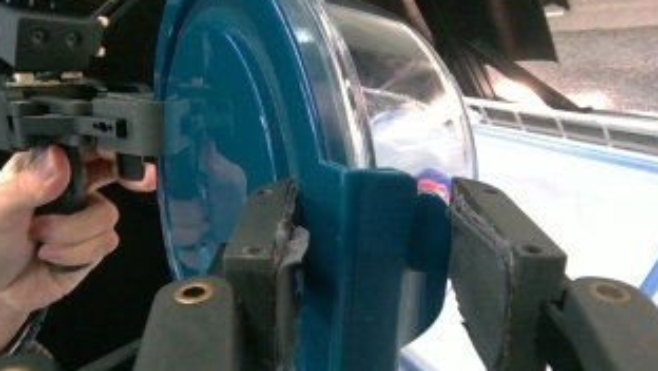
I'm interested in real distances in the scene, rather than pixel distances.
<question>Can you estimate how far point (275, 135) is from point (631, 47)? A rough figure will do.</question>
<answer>71 inches</answer>
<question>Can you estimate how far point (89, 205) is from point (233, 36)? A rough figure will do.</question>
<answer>7 inches</answer>
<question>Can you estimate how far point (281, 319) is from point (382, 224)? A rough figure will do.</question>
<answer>1 inch</answer>
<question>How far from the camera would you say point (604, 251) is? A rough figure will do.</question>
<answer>6 inches</answer>
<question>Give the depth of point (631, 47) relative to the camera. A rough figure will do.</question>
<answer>60 inches</answer>
